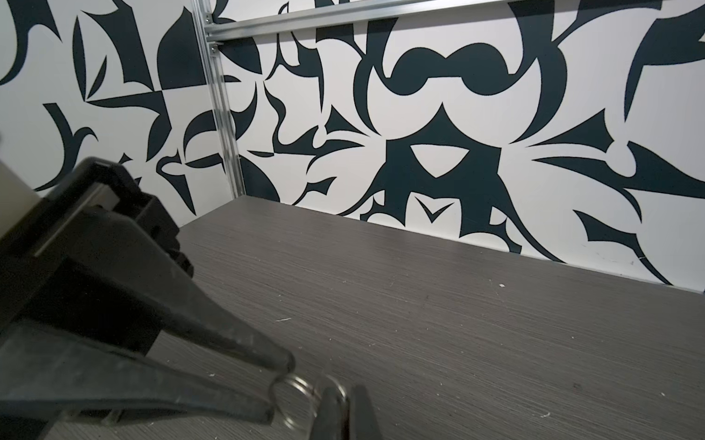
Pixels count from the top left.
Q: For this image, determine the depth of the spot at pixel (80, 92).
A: From where the picture was taken, the spot at pixel (80, 92) is about 59.4cm away.
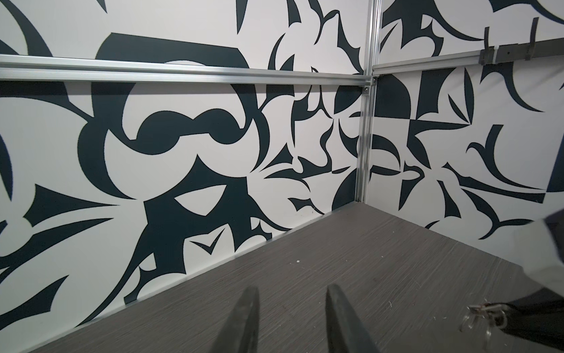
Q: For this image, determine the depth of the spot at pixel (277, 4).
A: From where the picture was taken, the spot at pixel (277, 4) is about 53.3cm away.
